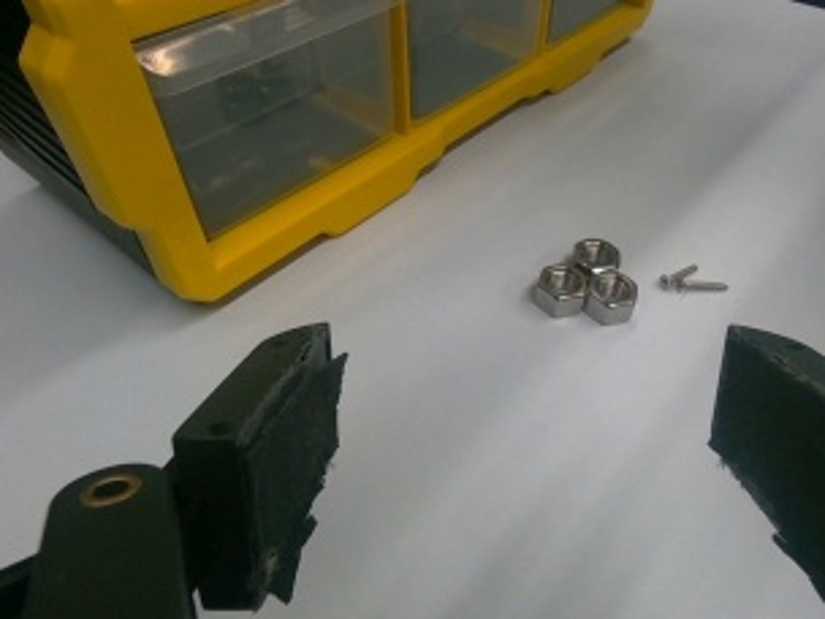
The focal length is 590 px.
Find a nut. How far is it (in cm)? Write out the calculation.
Pixel: (611, 291)
Edges: (604, 325), (618, 272)
Span in pixels = √((618 - 604)² + (325 - 272)²) = 55 px
Real span ≈ 2.5 cm
Depth = focal length · real span / span in pixels = 590 · 2.5 / 55 = 26.8 cm
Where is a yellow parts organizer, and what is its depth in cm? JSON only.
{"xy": [253, 118], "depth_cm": 22.7}
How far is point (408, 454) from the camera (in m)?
0.21
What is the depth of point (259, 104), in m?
0.23
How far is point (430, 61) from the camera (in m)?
0.29
